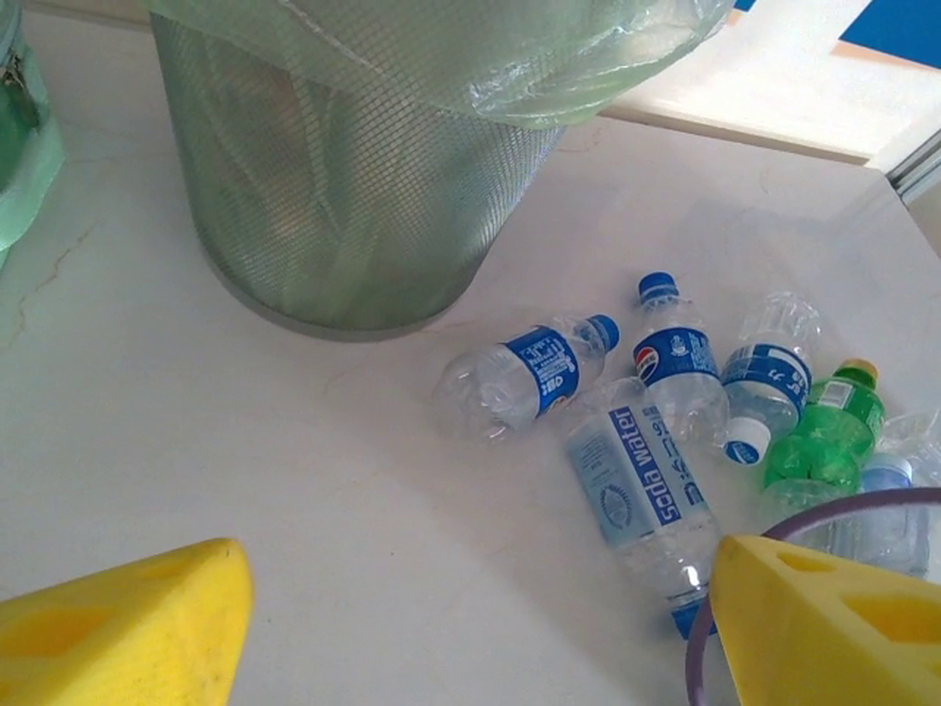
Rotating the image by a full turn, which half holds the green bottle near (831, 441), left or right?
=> Right.
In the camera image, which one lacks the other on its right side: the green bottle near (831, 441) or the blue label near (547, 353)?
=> The green bottle.
